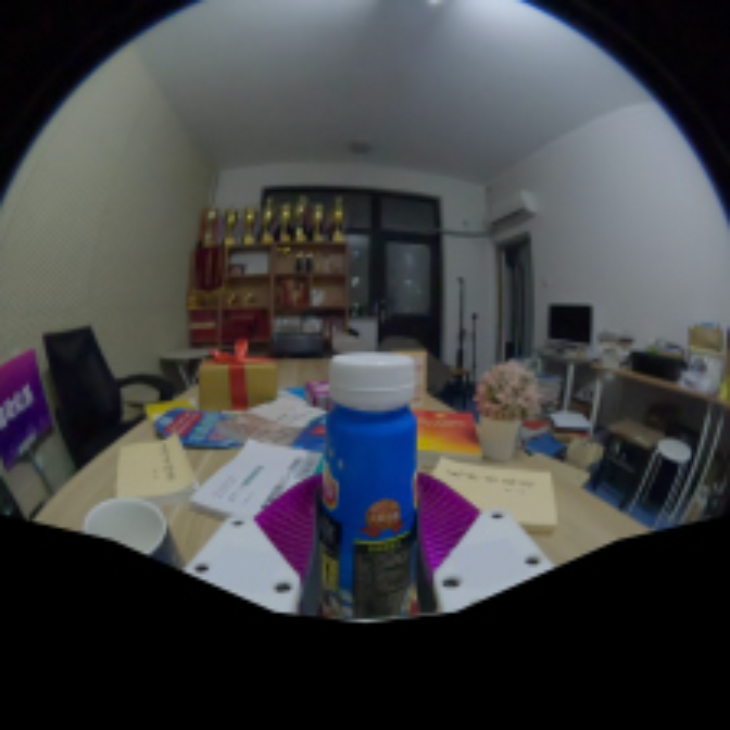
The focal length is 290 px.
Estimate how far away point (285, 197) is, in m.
3.05
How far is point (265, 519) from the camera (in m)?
0.09
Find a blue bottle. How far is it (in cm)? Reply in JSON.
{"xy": [369, 490], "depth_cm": 9.5}
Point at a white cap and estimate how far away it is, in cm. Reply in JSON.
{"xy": [373, 382], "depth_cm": 9.4}
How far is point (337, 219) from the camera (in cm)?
297.5
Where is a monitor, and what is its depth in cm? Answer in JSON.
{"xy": [571, 327], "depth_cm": 209.5}
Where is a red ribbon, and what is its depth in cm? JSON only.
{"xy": [239, 379], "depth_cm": 64.5}
